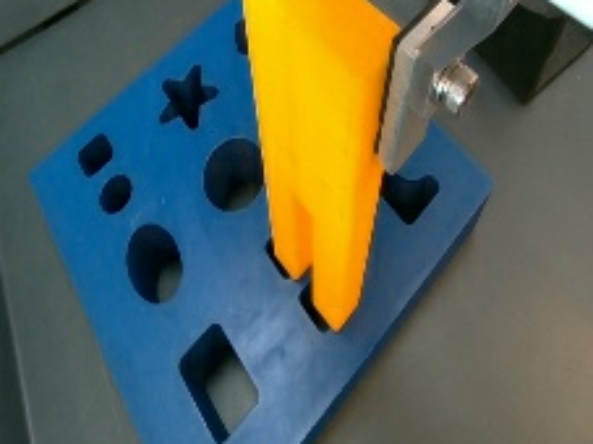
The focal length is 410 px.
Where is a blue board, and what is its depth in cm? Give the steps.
Position in the image: (131, 202)
Edges: (77, 137), (367, 360)
Size in pixels = sqrt((367 - 77)^2 + (360 - 137)^2) = 366 px
Physical size: about 23.5 cm
Distance from the camera = focal length * physical size / size in pixels = 410 * 23.5 / 366 = 26.3 cm
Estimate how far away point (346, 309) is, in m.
0.216
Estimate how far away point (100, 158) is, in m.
0.310
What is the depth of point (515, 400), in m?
0.253
